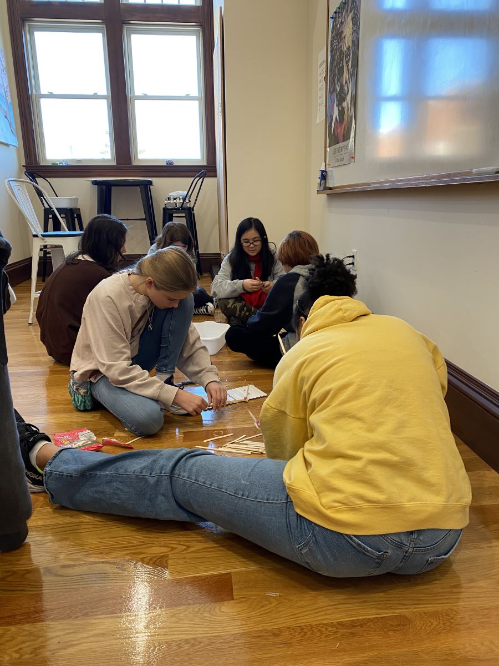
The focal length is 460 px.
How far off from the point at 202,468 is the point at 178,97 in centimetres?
484

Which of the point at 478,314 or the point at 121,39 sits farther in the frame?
the point at 121,39

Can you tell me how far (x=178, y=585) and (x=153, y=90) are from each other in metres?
5.07

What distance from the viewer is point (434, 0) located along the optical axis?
4.91 ft

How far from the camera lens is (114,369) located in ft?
5.04

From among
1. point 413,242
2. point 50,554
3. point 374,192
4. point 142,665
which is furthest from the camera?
point 374,192

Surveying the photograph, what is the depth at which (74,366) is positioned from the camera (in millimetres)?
1697

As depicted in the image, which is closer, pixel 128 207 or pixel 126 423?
pixel 126 423

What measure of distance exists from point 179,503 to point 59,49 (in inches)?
204

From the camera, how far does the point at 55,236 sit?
320 centimetres

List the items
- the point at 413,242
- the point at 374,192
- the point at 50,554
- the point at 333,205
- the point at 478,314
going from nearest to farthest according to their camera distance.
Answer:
1. the point at 50,554
2. the point at 478,314
3. the point at 413,242
4. the point at 374,192
5. the point at 333,205

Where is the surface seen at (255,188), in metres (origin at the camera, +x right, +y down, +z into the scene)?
(0.05, -1.06, 3.35)

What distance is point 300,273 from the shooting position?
1.96 metres

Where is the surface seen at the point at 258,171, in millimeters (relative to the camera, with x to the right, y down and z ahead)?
(67, -1176, 3326)

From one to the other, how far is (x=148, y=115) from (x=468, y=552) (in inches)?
198

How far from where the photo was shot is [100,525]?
1.14 meters

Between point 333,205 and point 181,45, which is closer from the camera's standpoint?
point 333,205

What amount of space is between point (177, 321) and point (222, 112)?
7.68ft

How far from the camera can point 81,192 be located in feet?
15.8

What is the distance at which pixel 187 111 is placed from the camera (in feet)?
16.3

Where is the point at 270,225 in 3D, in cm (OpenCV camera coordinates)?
(16, -81, 343)

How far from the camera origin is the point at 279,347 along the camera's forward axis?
2.17 metres

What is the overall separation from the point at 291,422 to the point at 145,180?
417cm
